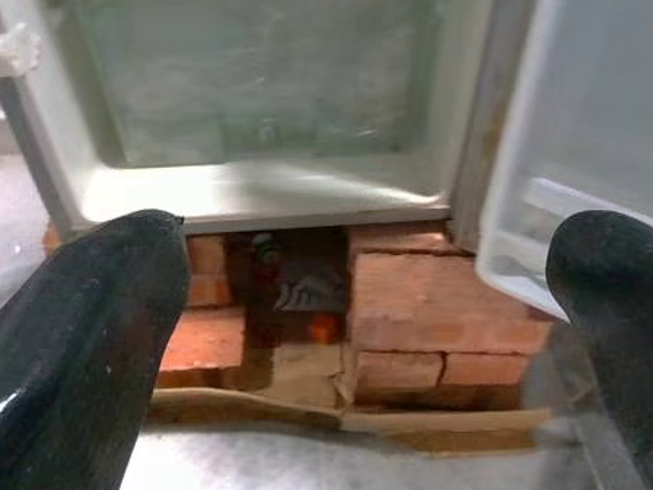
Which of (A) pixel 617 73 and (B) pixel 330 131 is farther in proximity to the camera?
(B) pixel 330 131

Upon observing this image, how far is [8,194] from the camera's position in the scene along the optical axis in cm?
101.4

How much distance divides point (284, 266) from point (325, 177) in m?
0.25

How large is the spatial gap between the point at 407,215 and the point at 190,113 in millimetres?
272

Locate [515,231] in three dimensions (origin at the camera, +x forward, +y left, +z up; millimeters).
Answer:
(490, -158, 11)

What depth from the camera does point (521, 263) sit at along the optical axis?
1.660ft

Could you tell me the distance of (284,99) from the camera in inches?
25.85

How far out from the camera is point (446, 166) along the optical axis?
63.5 cm

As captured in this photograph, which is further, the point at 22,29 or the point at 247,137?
the point at 247,137

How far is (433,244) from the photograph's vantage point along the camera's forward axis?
687mm

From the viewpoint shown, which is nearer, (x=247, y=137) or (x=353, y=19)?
(x=353, y=19)

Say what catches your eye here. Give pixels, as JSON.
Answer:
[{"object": "clear crisper drawer", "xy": [254, 78]}]

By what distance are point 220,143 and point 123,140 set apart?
4.32 inches

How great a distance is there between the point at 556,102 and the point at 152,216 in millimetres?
387

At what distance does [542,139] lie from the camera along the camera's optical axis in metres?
0.43

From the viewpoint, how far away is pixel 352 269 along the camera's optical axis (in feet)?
2.28

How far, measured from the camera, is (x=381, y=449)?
0.73 meters

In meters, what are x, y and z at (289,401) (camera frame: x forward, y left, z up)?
(0.761, 0.047, -0.199)
